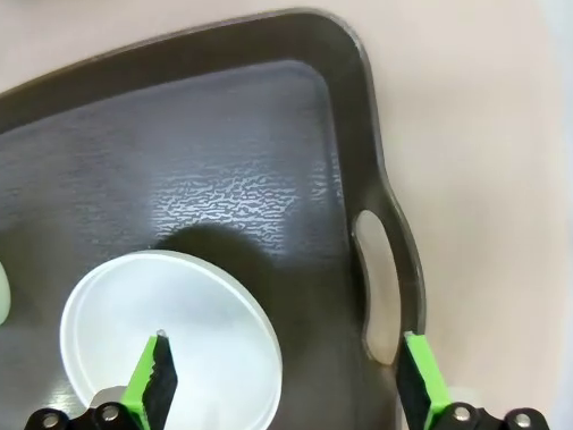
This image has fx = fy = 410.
If I'm looking through this camera, how far away is the point at x=545, y=377 (millimetres)? Digits only. 223
The point at x=114, y=128 from the point at x=330, y=361, distance (millimetres)? Digits only. 185
Quick one: depth of the point at x=202, y=62 (millimetres)? Digits only. 205
What is the distance between the camera and the point at x=412, y=396 (millimetres)? Digits only. 113
How far from the point at x=412, y=396 is the point at x=141, y=129 (millimetres)? Digits only. 191
